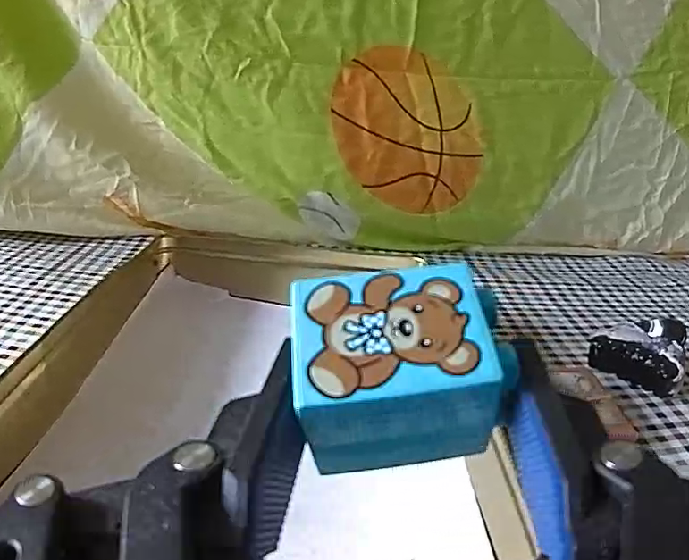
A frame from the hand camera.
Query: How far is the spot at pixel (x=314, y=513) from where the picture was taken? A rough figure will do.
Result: 20 cm
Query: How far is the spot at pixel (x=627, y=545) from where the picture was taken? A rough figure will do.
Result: 6 cm
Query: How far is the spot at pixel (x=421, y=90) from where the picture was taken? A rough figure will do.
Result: 49 cm
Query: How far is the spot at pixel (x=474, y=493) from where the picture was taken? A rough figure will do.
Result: 22 cm
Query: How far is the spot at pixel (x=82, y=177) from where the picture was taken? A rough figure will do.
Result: 49 cm
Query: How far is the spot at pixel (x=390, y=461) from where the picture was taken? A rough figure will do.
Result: 11 cm
